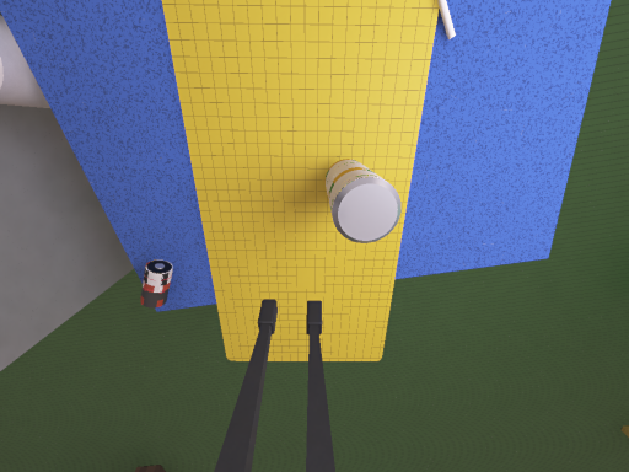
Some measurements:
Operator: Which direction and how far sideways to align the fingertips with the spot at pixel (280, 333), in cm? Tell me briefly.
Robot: Roughly 4.4 centimeters left.
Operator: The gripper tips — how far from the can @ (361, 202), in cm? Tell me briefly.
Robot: 9.1 centimeters away.
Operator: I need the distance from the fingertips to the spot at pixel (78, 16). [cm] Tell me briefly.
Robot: Estimated at 35.8 centimeters.
